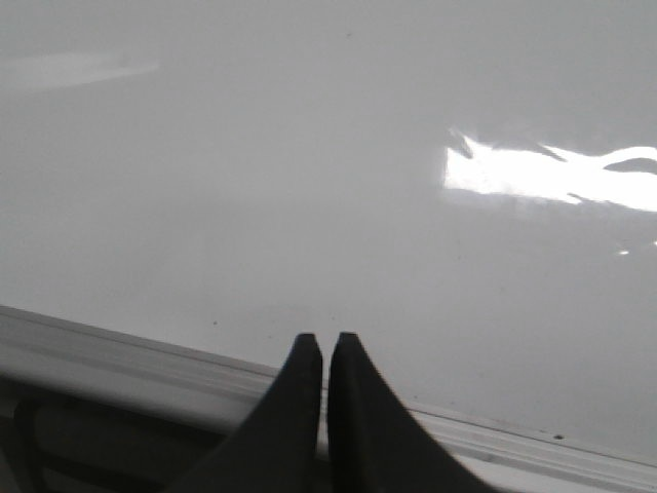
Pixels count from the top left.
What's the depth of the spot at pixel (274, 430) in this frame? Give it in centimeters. about 7.4 centimeters
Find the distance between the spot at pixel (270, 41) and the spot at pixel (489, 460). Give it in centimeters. about 15.6 centimeters
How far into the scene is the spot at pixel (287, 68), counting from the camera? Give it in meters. about 0.183 meters
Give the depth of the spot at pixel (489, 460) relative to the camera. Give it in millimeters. about 148 millimeters
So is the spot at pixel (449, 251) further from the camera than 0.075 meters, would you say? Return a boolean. true
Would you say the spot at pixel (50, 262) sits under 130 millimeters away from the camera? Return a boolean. false
